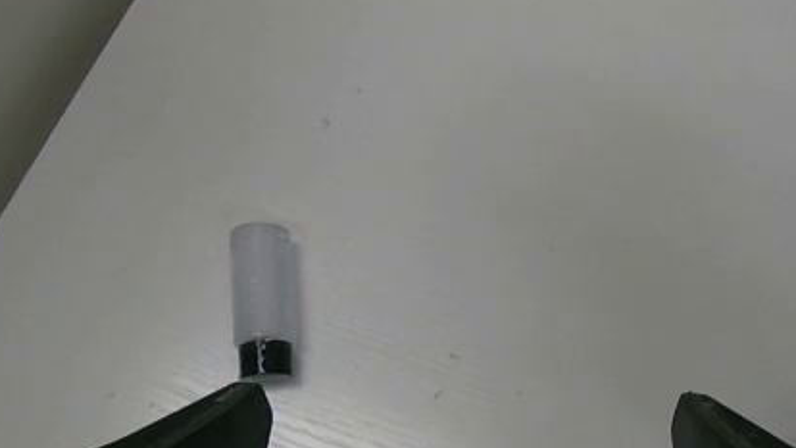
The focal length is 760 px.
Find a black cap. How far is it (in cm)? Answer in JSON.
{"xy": [262, 356], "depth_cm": 42.5}
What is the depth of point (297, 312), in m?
0.460
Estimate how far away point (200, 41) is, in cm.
50.1
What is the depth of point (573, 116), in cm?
51.9
